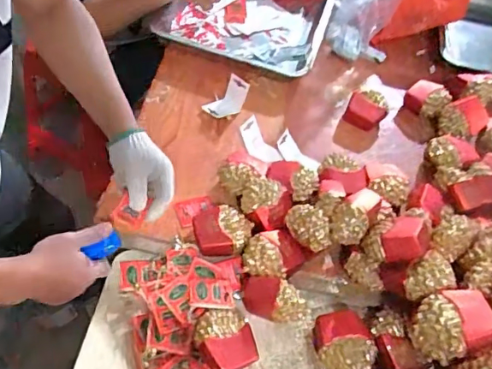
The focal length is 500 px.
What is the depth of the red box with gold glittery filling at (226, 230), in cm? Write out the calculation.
Opposite edges: (192, 230), (252, 230)
Real span ≈ 8.6 cm
Span in pixels = 252 - 192 = 60 px
Distance from the camera = focal length * real span / span in pixels = 500 * 8.6 / 60 = 71.7 cm
